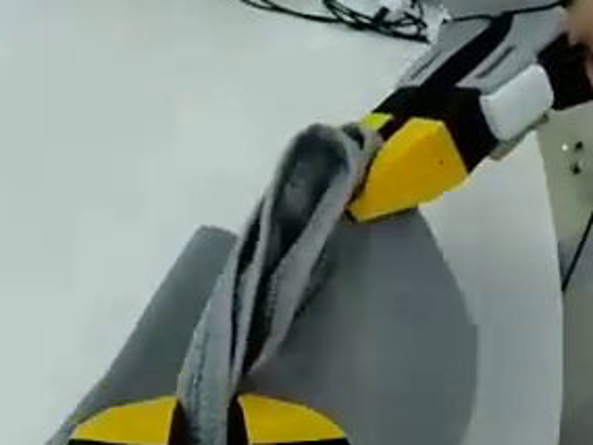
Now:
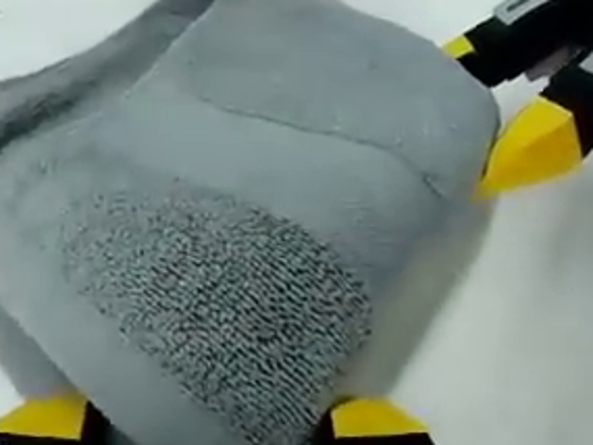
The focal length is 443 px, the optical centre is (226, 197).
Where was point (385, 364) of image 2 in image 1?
out of view
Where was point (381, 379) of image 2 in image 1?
out of view
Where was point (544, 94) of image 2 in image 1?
moved
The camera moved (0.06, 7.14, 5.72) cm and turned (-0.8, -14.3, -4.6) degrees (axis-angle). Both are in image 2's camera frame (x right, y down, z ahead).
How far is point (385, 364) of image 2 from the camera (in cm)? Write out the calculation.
Same point in image 1: out of view, so can't triangulate
Depth ≈ 13.7 cm
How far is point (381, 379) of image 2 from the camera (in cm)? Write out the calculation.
Same point in image 1: out of view, so can't triangulate
Depth ≈ 13.4 cm
